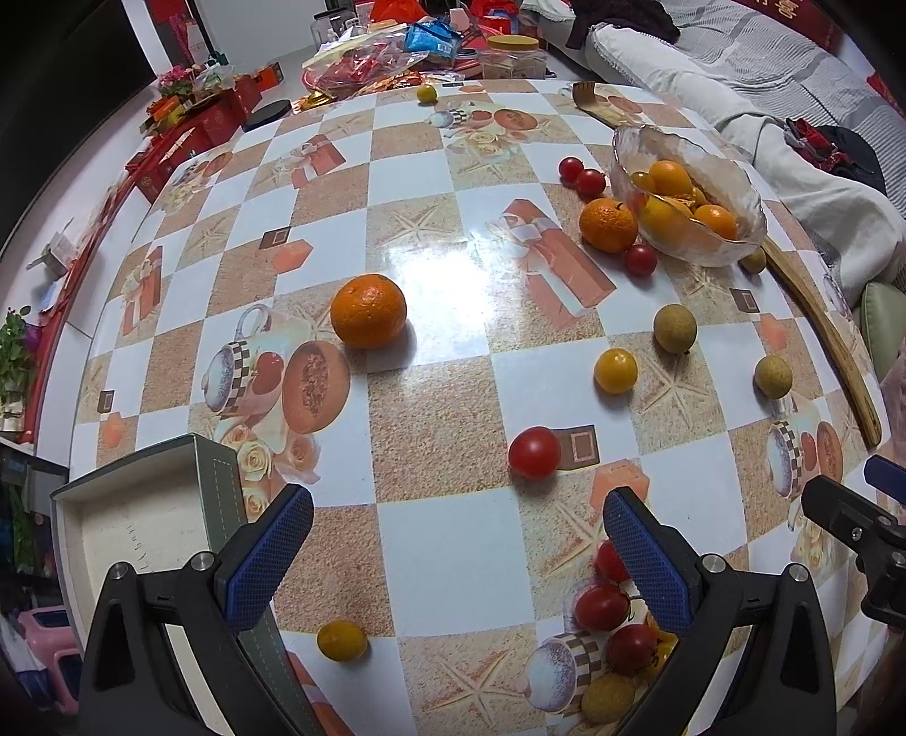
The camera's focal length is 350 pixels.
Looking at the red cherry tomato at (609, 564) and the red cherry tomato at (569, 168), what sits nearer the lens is the red cherry tomato at (609, 564).
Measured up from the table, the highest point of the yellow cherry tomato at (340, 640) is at 19 millimetres.
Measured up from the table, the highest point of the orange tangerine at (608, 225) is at 29 millimetres.
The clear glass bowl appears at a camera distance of 182 millimetres.
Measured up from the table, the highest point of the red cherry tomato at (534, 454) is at 18 millimetres.
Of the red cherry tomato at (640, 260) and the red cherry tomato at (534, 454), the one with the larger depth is the red cherry tomato at (640, 260).
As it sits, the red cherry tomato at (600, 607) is 19 millimetres tall.
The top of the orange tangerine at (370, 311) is 31 millimetres above the table.
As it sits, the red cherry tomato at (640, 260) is 16 millimetres tall.
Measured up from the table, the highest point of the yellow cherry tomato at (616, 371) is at 19 millimetres.
